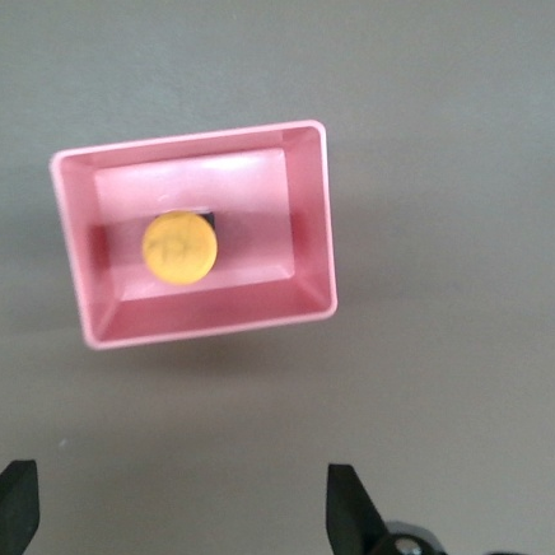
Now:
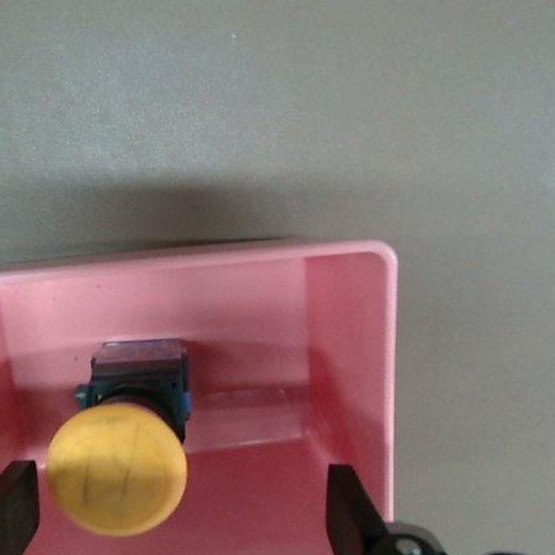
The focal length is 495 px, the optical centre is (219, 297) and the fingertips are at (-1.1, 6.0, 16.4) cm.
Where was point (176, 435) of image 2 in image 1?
[210, 228]
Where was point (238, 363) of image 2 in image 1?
[246, 228]
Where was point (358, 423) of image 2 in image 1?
[314, 238]
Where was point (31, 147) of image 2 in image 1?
[116, 91]
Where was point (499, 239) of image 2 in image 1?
[410, 140]
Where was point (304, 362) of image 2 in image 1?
[288, 224]
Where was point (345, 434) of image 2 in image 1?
[311, 256]
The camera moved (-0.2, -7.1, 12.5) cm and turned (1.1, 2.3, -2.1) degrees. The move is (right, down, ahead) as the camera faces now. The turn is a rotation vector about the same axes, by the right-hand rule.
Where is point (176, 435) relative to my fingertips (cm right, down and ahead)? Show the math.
In image 1: (210, 228)
Lens distortion: small
With the camera's turn undone = (210, 228) rotated by (-1.1, -2.3, 2.1) degrees = (193, 237)
Shift in y = 237 - 435 = -198 px
Pixels from centre = 237 - 297 = -60 px
Depth = (focal length · move down - pixels from centre · move ahead) / shift = (495 · (-7.1) - (-60) · 12.5) / (-198) = (-3514.5 - (-750)) / (-198) = -2764.5 / (-198) = 14.0 cm
Right of the camera = (x - centre x) · depth / focal length = (176 - 219) · 14.0 / 495 = -1.2 cm
Down from the camera = (y - centre y) · depth / focal length = (435 - 297) · 14.0 / 495 = 3.9 cm
From the fingertips = (right, down, depth) - fingertips = (-1.2, 3.9, 14.0) - (-1.1, 6.0, 16.4) = (-0.1, -2.1, -2.4) cm
Between the fingers? no
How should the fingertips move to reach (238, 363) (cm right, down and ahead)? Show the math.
In image 1: (246, 228)
Lens distortion: small
With the camera's turn undone = (246, 228) rotated by (-1.1, -2.3, 2.1) degrees = (228, 238)
Shift in y = 238 - 363 = -125 px
Pixels from centre = 238 - 297 = -59 px
Depth = (focal length · move down - pixels from centre · move ahead) / shift = (495 · (-7.1) - (-59) · 12.5) / (-125) = (-3514.5 - (-737.5)) / (-125) = -2777 / (-125) = 22.2 cm
Right of the camera = (x - centre x) · depth / focal length = (238 - 219) · 22.2 / 495 = 0.9 cm
Down from the camera = (y - centre y) · depth / focal length = (363 - 297) · 22.2 / 495 = 3.0 cm
From the fingertips = (right, down, depth) - fingertips = (0.9, 3.0, 22.2) - (-1.1, 6.0, 16.4) = (2.0, -3.0, 5.8) cm
Between the fingers? no
